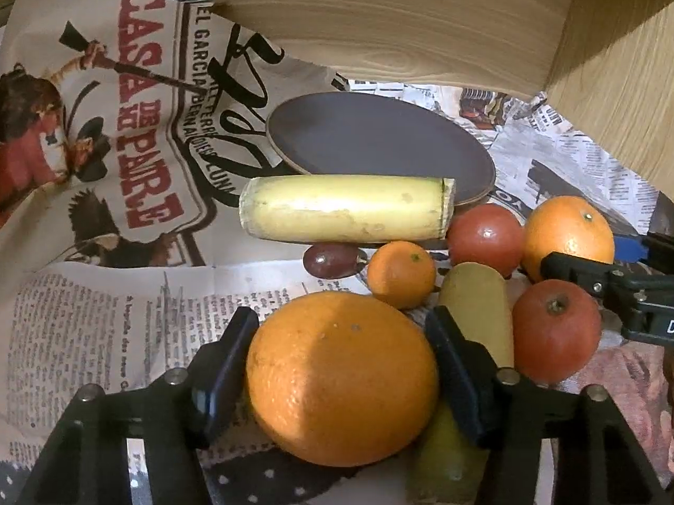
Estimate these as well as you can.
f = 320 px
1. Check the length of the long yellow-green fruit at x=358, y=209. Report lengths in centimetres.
It measures roughly 10.8cm.
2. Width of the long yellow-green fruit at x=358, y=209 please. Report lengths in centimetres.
Probably around 3.3cm.
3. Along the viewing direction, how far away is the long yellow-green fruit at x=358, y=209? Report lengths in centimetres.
Approximately 15.4cm.
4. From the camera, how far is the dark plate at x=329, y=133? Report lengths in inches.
Approximately 10.7in.
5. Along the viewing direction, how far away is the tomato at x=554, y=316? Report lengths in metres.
0.112m from the camera.
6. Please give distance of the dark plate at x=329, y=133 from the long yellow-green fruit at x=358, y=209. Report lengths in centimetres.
Around 14.0cm, point to point.
